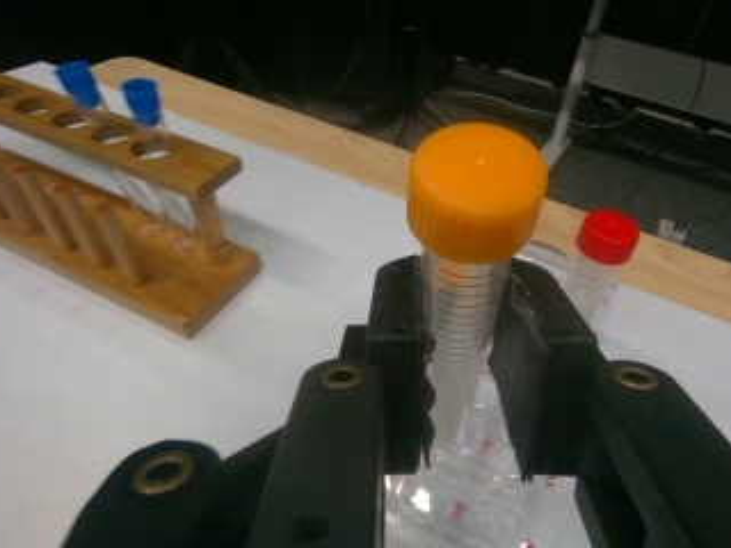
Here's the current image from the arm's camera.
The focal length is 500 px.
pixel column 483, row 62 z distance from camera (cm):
206
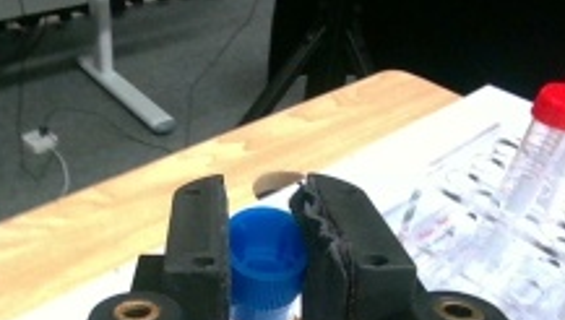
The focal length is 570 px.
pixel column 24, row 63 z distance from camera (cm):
179
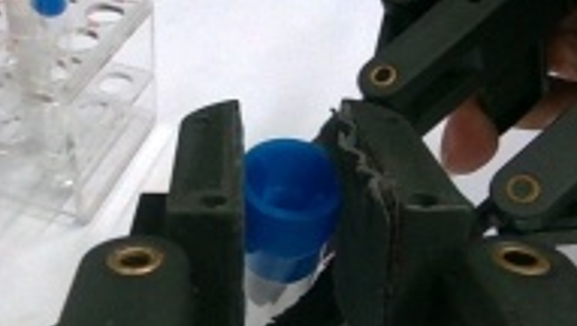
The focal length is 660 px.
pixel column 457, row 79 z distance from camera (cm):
14
